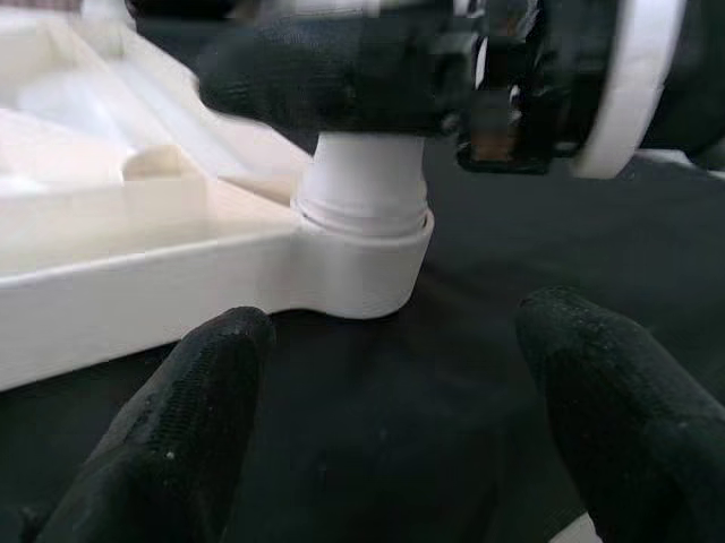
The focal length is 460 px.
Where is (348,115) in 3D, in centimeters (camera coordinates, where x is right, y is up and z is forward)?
(-0.5, 3.7, 10.8)

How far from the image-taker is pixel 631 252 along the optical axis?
0.925 ft

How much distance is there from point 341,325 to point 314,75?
100mm

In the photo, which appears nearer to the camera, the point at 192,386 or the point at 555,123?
the point at 192,386

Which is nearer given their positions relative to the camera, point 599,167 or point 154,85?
point 599,167

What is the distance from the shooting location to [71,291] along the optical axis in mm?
122

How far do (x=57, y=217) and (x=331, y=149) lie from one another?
0.315 ft

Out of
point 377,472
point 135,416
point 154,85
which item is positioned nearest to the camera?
point 135,416

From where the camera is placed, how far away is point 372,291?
17.2 centimetres

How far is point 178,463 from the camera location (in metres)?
0.059

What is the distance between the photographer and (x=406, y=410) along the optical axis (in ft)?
0.499

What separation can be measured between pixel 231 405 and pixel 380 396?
8.6 centimetres

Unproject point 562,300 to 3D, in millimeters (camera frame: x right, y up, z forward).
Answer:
(36, -5, 88)

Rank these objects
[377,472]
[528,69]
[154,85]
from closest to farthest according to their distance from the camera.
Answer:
[528,69]
[377,472]
[154,85]

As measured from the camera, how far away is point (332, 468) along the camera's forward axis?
0.131 metres

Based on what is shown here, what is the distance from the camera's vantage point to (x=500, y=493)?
0.447 ft

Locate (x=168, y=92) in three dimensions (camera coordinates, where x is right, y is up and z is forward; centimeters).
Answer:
(-15.7, 14.0, 35.2)

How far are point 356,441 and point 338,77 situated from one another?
4.00 inches

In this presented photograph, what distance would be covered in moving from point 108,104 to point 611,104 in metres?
0.320

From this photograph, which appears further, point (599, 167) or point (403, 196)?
point (403, 196)

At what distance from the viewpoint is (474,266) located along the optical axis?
0.771 feet

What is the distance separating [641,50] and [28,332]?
16.1cm

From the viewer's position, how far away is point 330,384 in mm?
155
